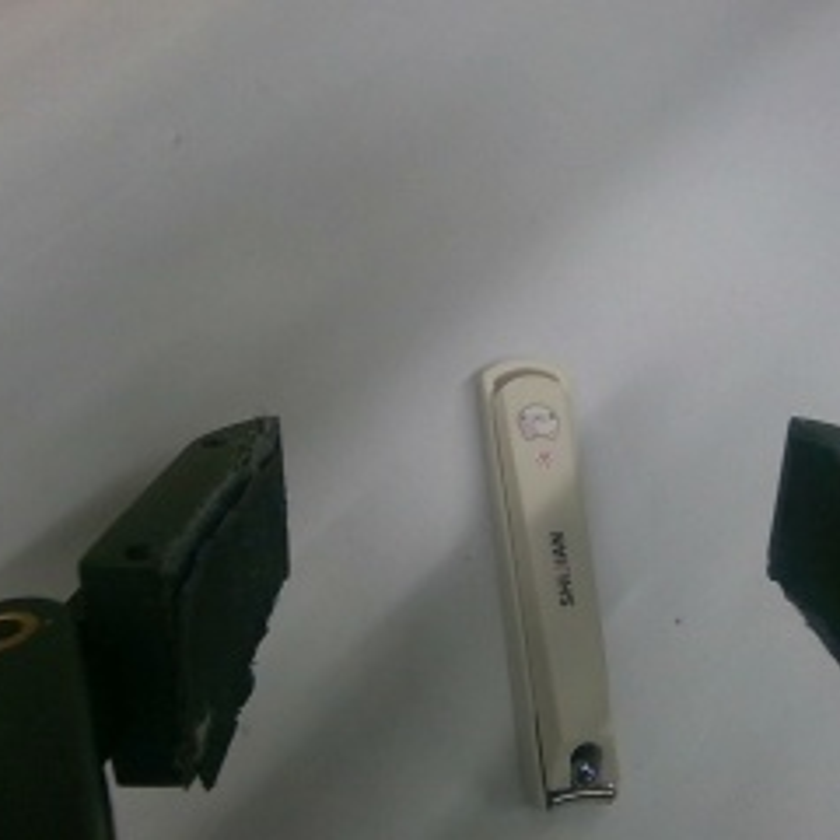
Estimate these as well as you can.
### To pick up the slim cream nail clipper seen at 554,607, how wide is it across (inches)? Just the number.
0.6

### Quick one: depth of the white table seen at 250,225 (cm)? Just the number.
14.2

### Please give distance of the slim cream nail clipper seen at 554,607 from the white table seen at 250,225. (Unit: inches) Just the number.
3.5

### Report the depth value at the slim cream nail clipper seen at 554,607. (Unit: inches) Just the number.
4.7

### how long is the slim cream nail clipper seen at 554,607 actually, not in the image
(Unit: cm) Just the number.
7.1

